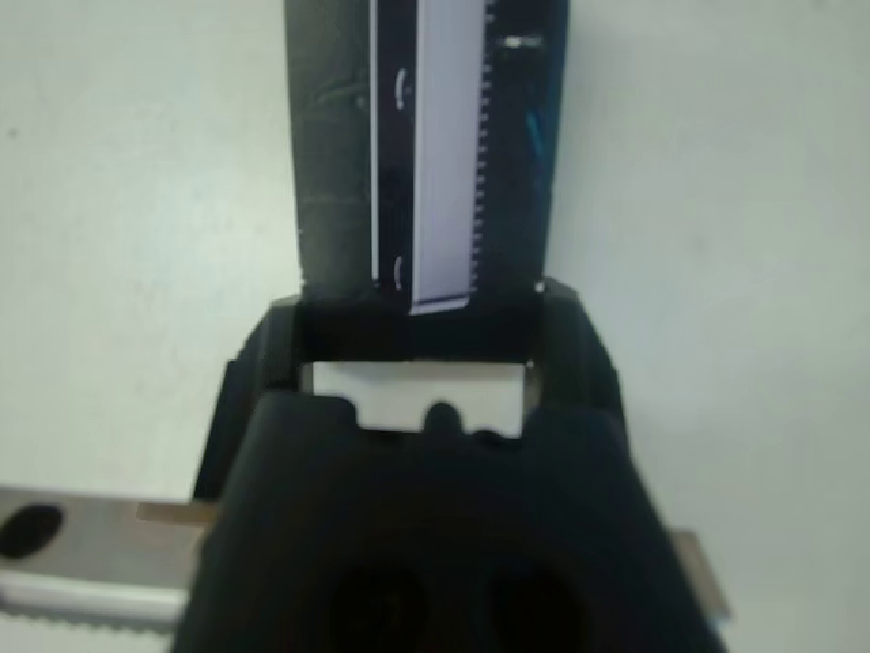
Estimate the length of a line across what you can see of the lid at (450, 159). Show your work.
Physical span: about 5.7 cm
Opposite edges: (294, 159), (553, 159)
Apparent span = 553 - 294 = 259 px
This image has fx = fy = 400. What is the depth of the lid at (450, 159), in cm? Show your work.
Depth = focal length * physical span / apparent span = 400 * 5.7 / 259 = 8.8 cm
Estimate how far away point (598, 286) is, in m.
0.125
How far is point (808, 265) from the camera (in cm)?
12.0
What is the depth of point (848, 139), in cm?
12.0
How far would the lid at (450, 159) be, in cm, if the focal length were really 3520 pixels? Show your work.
Depth = focal length * physical span / apparent span = 3520 * 5.7 / 259 = 77.5 cm
